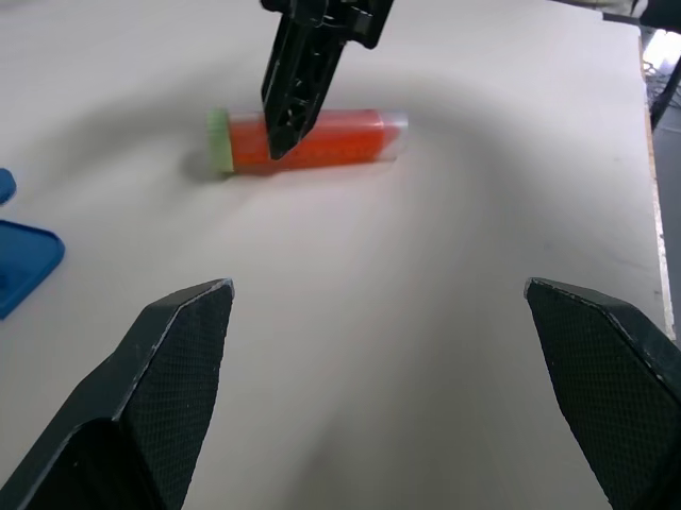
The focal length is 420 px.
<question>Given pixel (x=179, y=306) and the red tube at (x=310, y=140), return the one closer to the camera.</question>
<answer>Pixel (x=179, y=306).</answer>
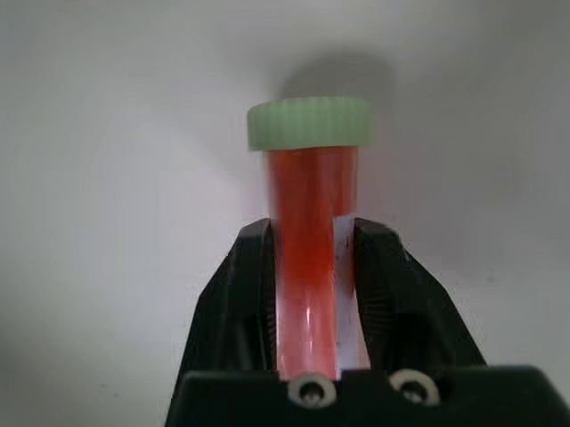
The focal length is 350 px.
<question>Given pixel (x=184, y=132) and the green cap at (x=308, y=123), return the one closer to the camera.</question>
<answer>The green cap at (x=308, y=123).</answer>
